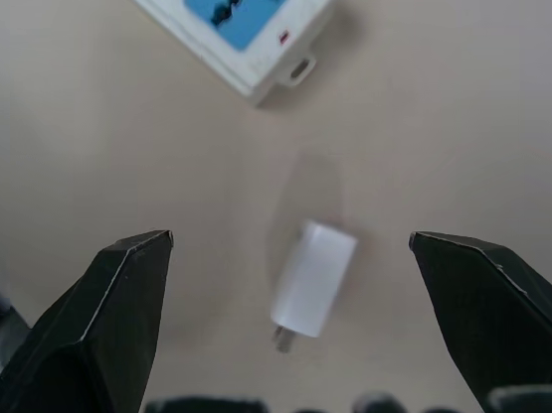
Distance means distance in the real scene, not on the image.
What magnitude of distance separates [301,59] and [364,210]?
3.25 inches

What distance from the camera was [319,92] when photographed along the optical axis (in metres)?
0.202

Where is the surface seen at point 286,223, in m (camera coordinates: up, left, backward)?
(-0.009, -0.006, -0.204)

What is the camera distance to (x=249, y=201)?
0.666 ft

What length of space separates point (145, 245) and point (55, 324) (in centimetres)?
2.7

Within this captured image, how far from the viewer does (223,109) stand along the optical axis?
0.653 ft

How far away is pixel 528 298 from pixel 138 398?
0.071 m

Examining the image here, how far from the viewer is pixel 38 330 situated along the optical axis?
0.059 m

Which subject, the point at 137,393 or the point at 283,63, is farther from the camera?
the point at 283,63

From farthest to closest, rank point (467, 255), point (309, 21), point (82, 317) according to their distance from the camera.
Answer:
point (309, 21) > point (467, 255) > point (82, 317)

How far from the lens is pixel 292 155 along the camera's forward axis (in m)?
0.203

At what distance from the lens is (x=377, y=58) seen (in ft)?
0.671

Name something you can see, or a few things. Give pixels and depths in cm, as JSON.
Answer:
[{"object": "charger", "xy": [315, 277], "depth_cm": 17.8}]

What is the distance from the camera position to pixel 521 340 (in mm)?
67

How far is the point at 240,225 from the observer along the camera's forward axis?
0.667 feet

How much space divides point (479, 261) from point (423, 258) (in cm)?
2.5

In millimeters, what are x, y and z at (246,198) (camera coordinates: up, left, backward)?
(4, 15, -203)

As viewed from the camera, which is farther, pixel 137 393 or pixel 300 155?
pixel 300 155
